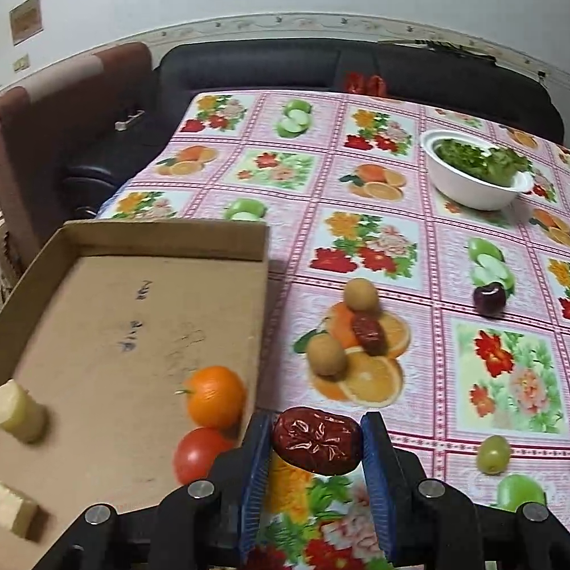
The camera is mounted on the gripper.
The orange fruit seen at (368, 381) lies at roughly 22.9 centimetres from the camera.
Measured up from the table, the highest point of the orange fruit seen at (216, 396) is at 3.7 centimetres.
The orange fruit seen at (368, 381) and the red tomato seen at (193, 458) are 12.2 centimetres apart.
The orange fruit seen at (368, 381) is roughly 3.9 centimetres across.
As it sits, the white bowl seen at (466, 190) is 4.0 centimetres tall.
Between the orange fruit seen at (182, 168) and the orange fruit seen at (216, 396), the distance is 34.5 centimetres.
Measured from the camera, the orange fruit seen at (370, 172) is 40.6 centimetres away.
